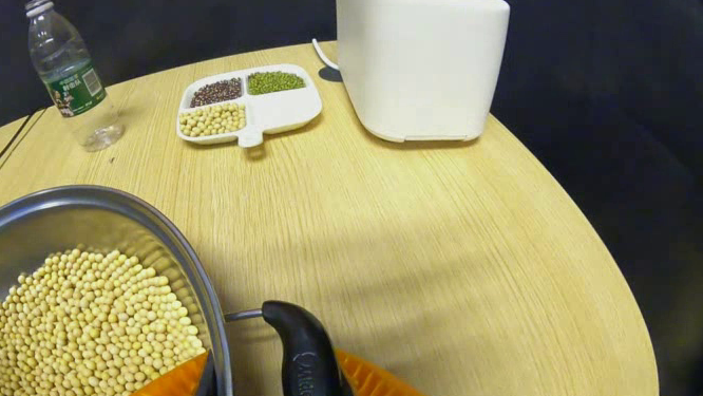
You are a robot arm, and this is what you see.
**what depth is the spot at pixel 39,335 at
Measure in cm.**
Approximately 12.7 cm.

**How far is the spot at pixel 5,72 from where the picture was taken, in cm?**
32.7 cm, roughly.

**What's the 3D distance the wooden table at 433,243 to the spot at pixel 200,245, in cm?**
~15.6 cm

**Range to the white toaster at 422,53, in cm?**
The camera is 21.2 cm from the white toaster at 422,53.

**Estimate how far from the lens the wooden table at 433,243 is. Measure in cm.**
21.6 cm or so.

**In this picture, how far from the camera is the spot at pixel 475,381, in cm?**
I'd estimate 15.0 cm.

